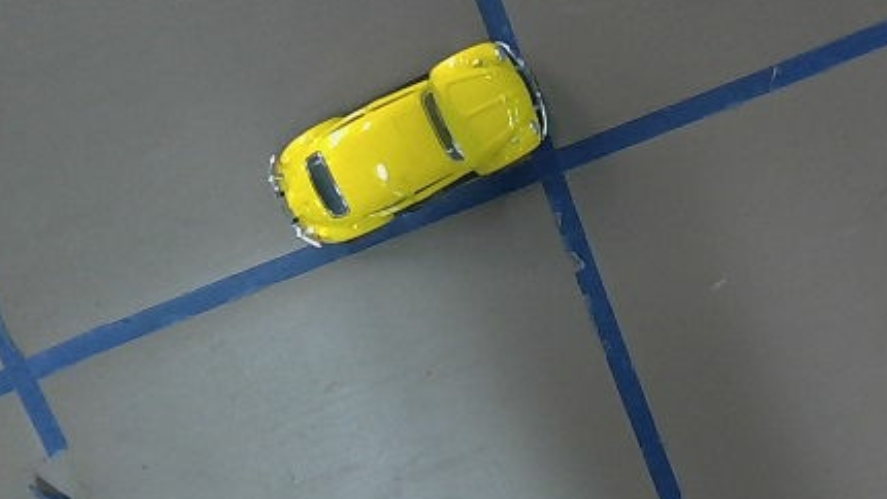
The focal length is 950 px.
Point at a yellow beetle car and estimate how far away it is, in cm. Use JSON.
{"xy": [465, 120], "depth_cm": 33.7}
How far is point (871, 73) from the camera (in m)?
0.38
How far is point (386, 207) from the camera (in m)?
0.34
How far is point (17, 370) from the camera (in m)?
0.38
